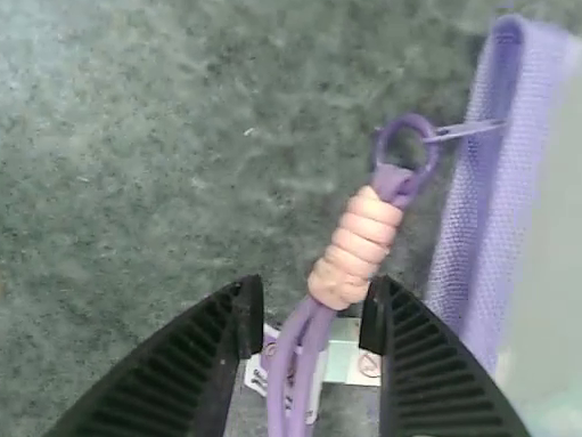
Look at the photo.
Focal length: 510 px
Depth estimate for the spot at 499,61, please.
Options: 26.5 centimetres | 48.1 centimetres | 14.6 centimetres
14.6 centimetres
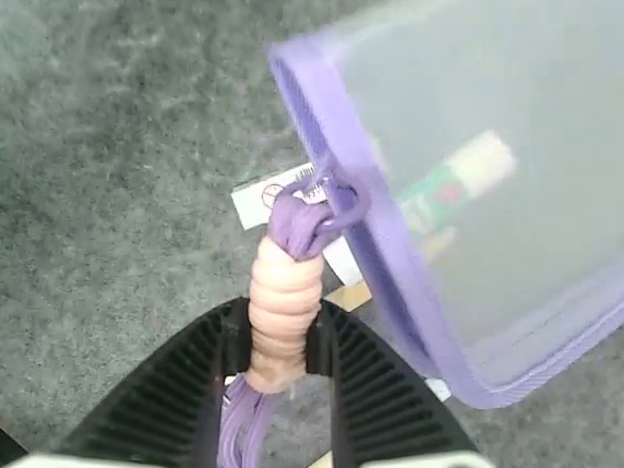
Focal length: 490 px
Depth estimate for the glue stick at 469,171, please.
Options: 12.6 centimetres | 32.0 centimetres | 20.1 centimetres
20.1 centimetres
